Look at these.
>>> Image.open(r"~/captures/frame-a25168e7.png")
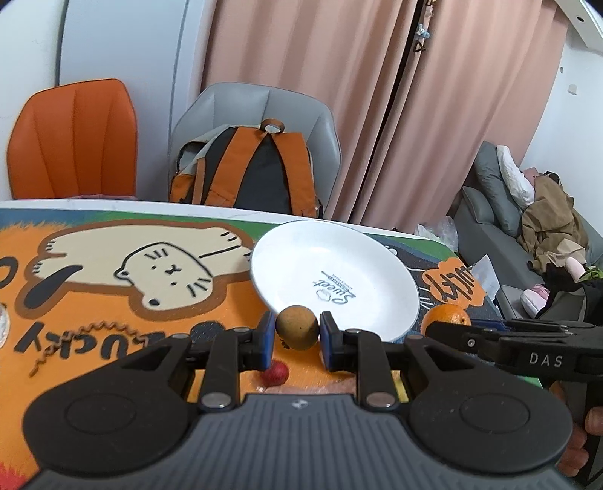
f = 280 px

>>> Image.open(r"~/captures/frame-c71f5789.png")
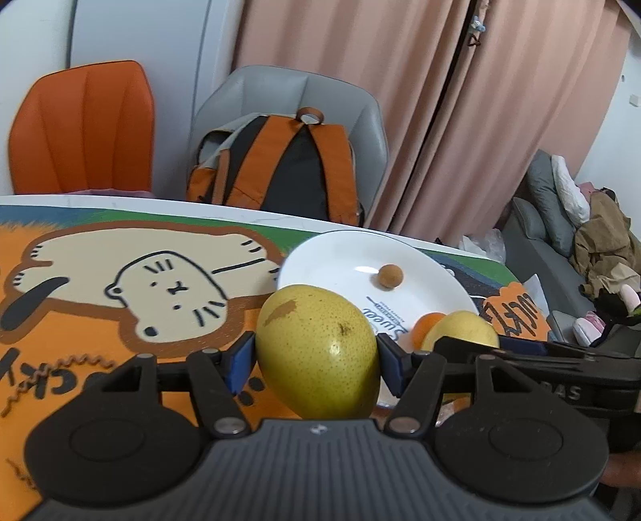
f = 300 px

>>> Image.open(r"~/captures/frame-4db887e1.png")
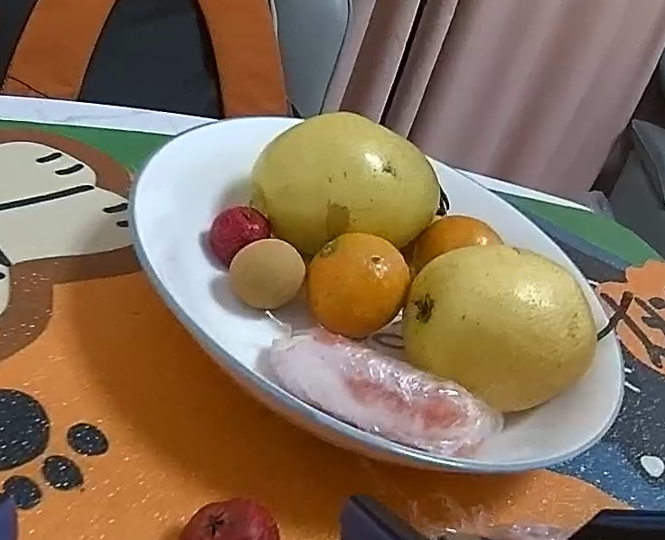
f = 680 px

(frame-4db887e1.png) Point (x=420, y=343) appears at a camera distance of 231 millimeters.
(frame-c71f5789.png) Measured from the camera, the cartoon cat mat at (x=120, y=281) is 246 millimeters away.
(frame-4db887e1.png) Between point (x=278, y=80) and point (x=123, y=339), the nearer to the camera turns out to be point (x=123, y=339).
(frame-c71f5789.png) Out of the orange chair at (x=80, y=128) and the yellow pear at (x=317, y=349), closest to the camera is the yellow pear.
